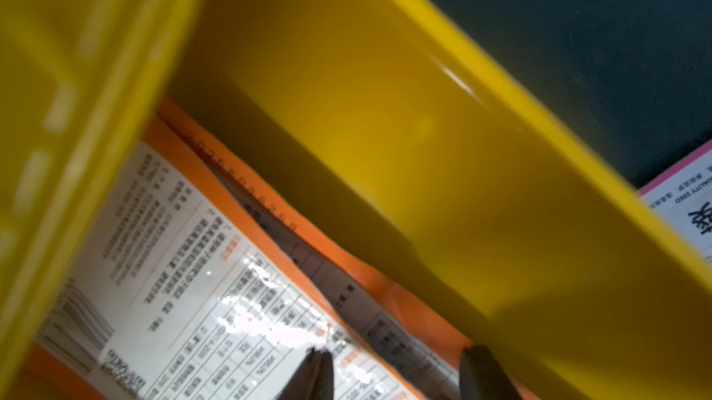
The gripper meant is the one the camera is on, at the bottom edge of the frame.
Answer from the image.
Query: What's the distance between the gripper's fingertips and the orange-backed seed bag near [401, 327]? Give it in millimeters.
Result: 12
